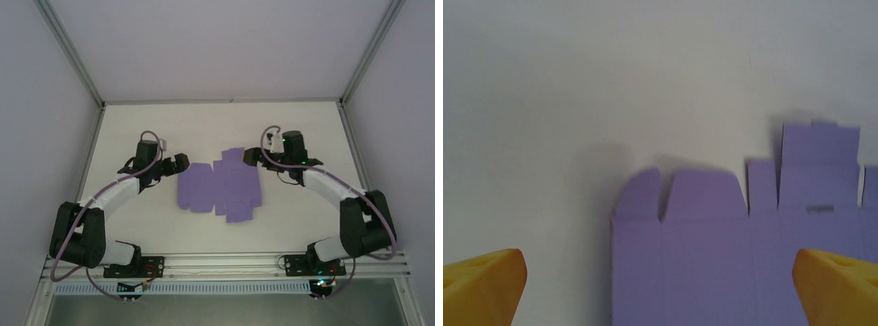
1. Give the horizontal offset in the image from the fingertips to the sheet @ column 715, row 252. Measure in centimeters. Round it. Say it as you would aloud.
Right: four centimetres
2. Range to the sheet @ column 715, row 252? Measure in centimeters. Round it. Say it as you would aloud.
Twenty-one centimetres
